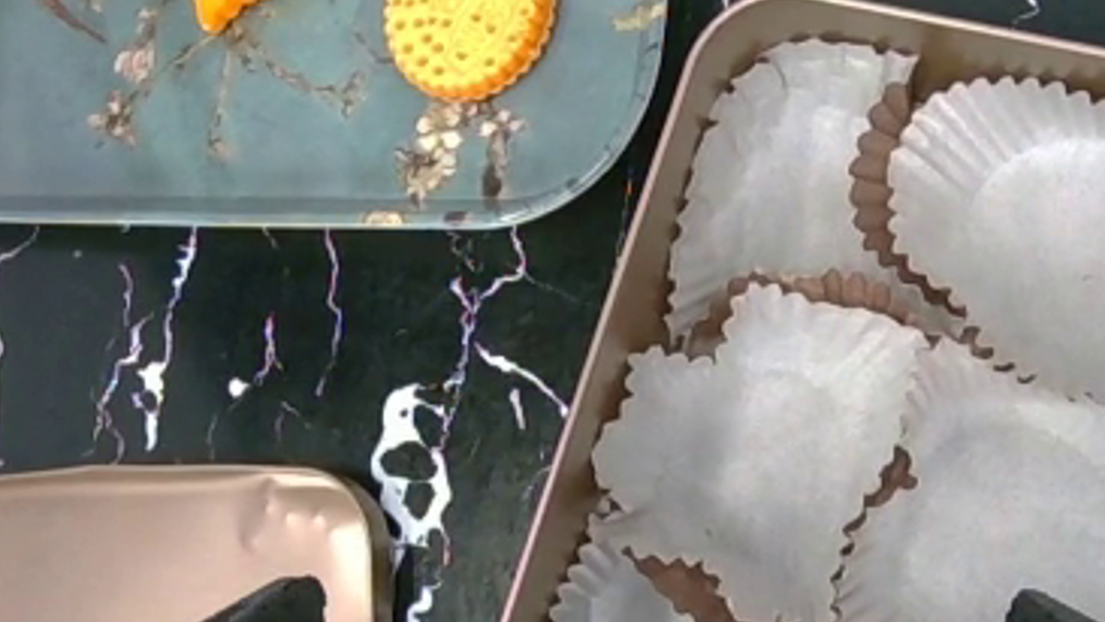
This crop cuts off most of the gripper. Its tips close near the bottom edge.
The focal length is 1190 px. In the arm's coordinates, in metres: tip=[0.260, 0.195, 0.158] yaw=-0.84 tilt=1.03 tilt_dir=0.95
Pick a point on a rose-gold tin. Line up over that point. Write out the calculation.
Rose-gold tin: pixel (680, 273)
Where the gripper would land: (836, 613)
Error right in the picture ≈ -0.034 m
Error up in the picture ≈ 0.077 m
Picture right, in the arm's axes = (cos(yaw), sin(yaw)) = (cos(-0.84), sin(-0.84)) = (0.667, -0.745)
Picture up, in the arm's axes = (-sin(yaw), cos(yaw)) = (0.745, 0.667)
Move = error right × picture right + error up × picture up = -0.034 × (0.667, -0.745) + 0.077 × (0.745, 0.667) = (0.035, 0.077) m
Goal = tip + move = (0.260, 0.195) + (0.035, 0.077) = (0.295, 0.272) m
Length of the move = √(0.035² + 0.077²) = 0.085 m
Lined up already (within 0.02 m)? 0.085 ≥ 0.02, so no
